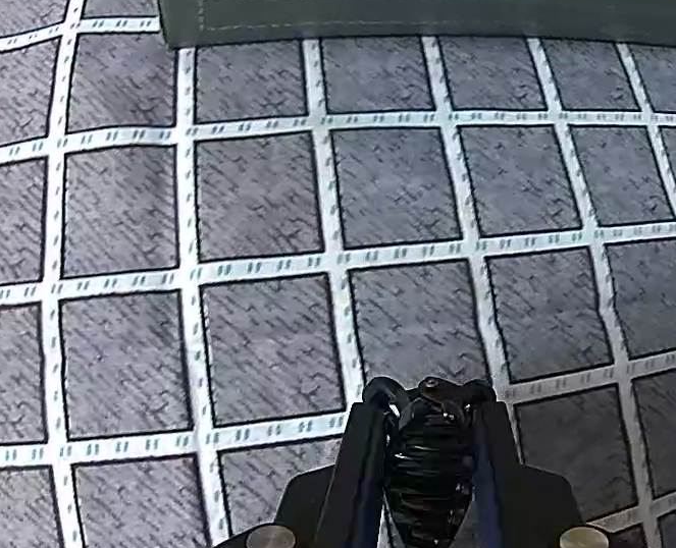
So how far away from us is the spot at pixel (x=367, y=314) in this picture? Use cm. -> Roughly 16.5 centimeters
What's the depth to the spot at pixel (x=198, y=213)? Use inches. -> Roughly 6.6 inches
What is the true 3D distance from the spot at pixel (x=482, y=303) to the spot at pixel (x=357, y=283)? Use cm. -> Roughly 3.5 centimeters
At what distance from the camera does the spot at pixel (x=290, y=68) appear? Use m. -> Roughly 0.186 meters
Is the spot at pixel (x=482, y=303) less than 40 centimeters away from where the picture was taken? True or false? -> True
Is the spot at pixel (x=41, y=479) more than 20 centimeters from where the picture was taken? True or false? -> False
